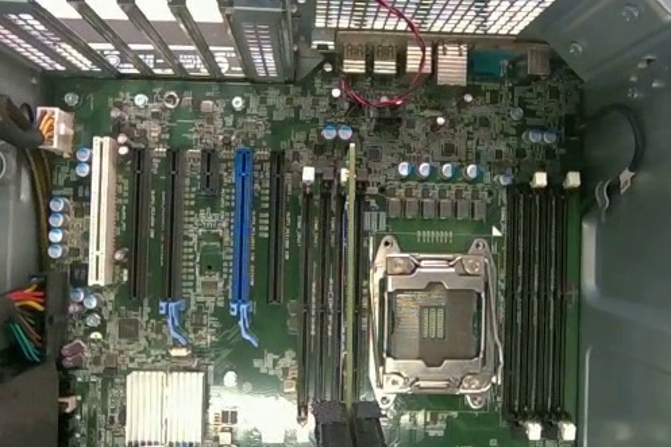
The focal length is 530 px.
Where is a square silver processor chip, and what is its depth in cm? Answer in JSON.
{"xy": [435, 338], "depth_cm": 32.1}
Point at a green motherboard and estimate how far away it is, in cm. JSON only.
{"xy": [438, 158], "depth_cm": 32.6}
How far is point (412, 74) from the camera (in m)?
0.304
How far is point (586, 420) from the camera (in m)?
0.317
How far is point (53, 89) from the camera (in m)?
0.319
